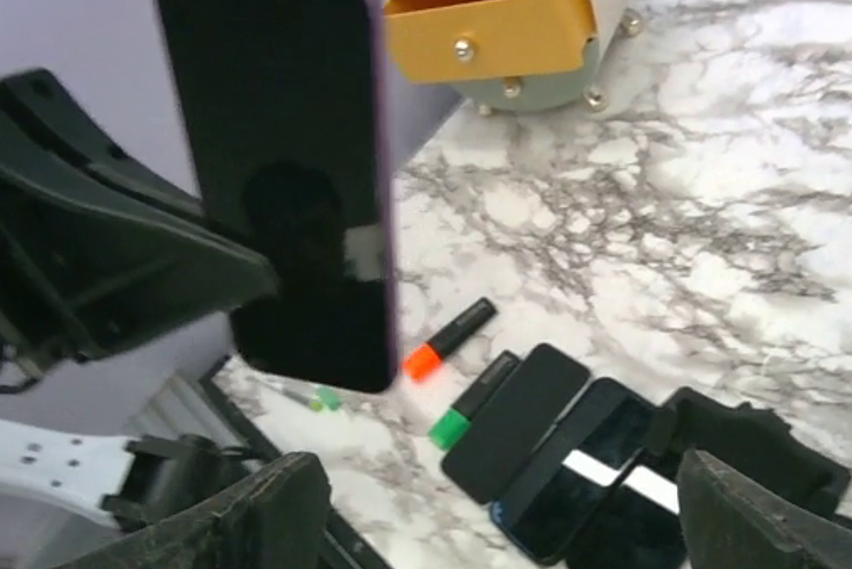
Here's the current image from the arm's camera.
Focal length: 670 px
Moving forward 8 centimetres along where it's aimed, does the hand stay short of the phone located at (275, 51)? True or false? True
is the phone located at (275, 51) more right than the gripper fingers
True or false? False
